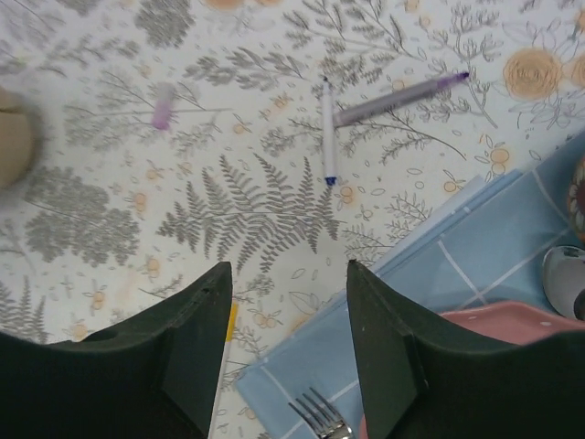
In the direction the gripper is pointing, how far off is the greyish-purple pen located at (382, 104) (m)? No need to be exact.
0.17 m
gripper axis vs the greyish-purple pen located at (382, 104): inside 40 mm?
no
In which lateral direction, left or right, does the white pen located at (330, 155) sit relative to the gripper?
right
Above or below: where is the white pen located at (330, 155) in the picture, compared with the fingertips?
above
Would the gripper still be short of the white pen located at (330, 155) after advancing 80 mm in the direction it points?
yes
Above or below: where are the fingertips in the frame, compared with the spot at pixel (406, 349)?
above
